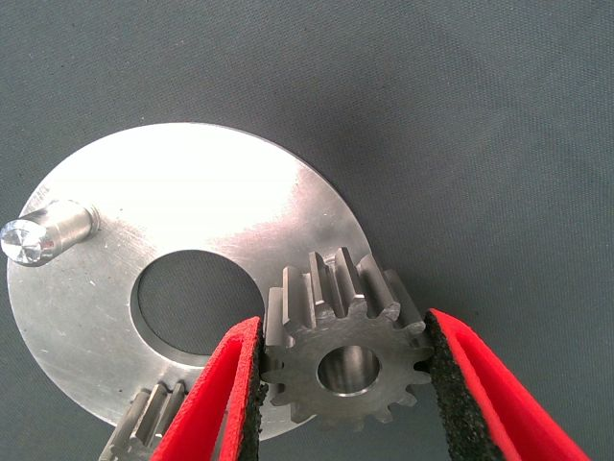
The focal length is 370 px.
Query: How far is the gear at <345, 360> located from the silver disc at <192, 221>, in centimetres? Format: JSON
Result: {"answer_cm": 7.0}
Query: How far is point <211, 51> located from point <334, 248>, in centimetres? Format: JSON
Result: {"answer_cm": 7.6}
Query: How far is point <343, 224> located from point <430, 359>, in centimetres? Format: JSON
Result: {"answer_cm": 5.6}
Query: How far is point <82, 67> located from point <77, 31>, in centimetres? Format: JSON
Result: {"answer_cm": 1.0}
Query: Which is at less depth: the silver disc at <192, 221> or the gear at <345, 360>? Format: JSON
Result: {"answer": "gear"}
Query: Figure out the depth difference between point <343, 224> and the closer point <430, 359>
Answer in centimetres. Format: JSON
Result: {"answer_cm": 4.1}
